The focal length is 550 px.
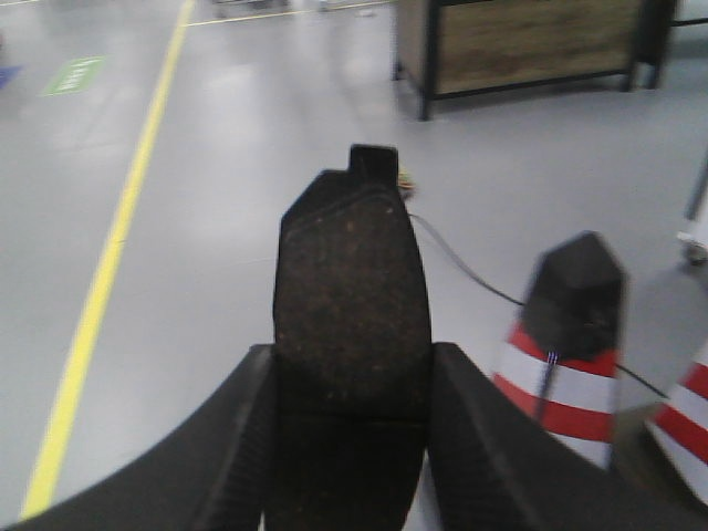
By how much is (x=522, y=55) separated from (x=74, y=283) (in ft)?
7.07

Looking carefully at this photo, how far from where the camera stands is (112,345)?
5.194ft

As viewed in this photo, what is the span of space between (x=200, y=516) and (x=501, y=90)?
9.411ft

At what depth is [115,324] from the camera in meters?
1.66

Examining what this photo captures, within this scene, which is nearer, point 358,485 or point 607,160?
point 358,485

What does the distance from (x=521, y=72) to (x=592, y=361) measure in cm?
215.4

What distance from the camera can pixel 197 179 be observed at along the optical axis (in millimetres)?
2362

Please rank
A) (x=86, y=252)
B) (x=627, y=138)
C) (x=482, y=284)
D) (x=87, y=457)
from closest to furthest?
(x=87, y=457) < (x=482, y=284) < (x=86, y=252) < (x=627, y=138)

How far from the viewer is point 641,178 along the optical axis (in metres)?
2.13

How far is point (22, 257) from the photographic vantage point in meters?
1.97

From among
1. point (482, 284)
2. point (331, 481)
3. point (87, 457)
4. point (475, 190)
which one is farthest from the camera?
point (475, 190)

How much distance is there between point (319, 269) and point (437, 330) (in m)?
1.47

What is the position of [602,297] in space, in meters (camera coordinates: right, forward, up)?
(0.345, 0.762, -0.068)

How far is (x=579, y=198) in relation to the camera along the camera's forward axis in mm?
2051

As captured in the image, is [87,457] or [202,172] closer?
[87,457]

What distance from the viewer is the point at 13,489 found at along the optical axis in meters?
1.23

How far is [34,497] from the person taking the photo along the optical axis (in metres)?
1.21

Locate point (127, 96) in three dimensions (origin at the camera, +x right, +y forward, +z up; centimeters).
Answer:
(-133.3, 324.6, 89.8)

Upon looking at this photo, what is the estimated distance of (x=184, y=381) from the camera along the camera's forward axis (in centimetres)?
145.8

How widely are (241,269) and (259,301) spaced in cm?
18.7

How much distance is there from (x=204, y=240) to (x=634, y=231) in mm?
1502

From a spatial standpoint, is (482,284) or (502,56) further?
(502,56)

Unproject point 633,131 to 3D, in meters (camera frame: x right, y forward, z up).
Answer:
(1.253, 2.460, 0.526)
